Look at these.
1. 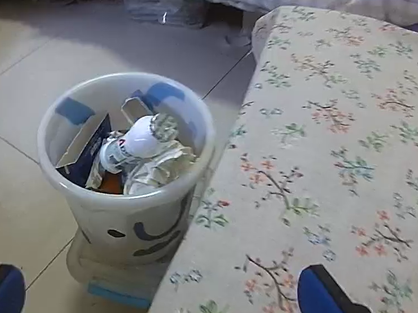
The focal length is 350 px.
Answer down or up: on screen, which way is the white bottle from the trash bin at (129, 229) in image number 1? Up.
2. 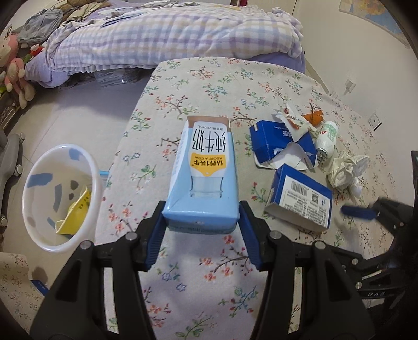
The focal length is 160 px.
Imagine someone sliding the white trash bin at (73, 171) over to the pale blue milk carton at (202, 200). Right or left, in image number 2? Right.
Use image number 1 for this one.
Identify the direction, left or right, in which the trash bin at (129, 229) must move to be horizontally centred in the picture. Right.
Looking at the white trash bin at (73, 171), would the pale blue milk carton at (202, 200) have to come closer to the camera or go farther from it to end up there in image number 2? Farther.
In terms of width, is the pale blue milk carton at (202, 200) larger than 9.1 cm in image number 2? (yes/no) No.
